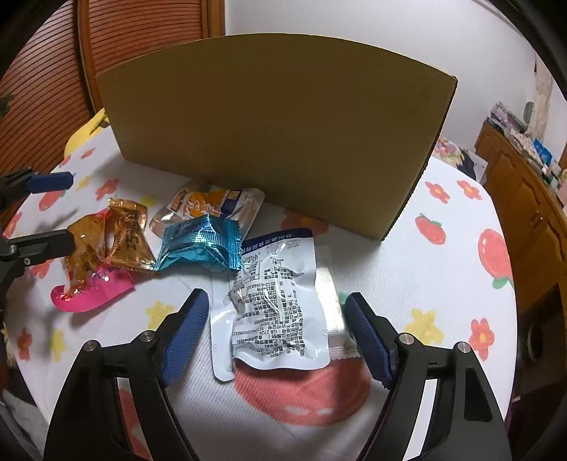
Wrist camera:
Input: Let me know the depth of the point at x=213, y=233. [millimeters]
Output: 119 mm.
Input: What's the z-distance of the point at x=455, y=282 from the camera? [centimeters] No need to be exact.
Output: 12 cm.
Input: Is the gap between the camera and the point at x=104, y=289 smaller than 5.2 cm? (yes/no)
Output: No.
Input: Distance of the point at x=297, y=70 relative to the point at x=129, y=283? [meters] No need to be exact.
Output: 0.15 m.
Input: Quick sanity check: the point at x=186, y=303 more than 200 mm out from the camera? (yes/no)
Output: No.
